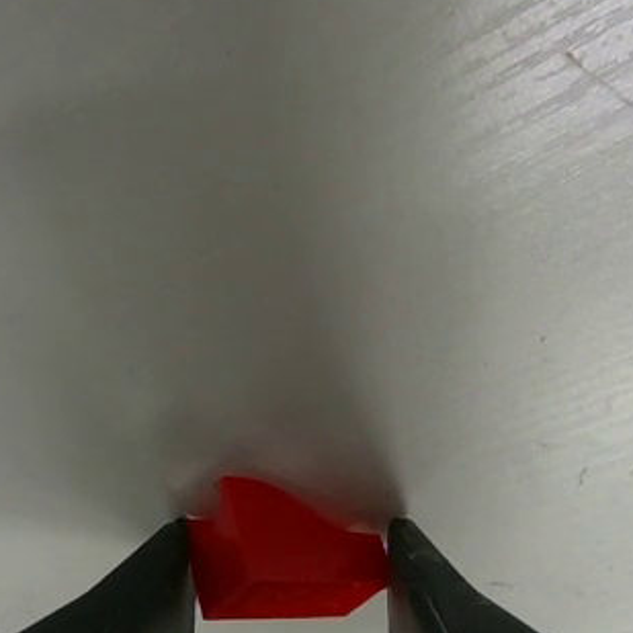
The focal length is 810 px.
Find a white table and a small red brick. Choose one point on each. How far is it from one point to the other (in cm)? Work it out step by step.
White table: at (584, 242), depth ≈ 10.6 cm
Small red brick: at (283, 552), depth ≈ 13.5 cm
Offset across the image ≈ 6.1 cm
Depth offset = 13.5 − 10.6 = 2.9 cm
Total distance = √(offset across the image² + depth offset²) = √(6.1² + 2.9²) = 6.8 cm
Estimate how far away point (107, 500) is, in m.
0.142
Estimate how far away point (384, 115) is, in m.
0.093
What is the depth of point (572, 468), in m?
0.140
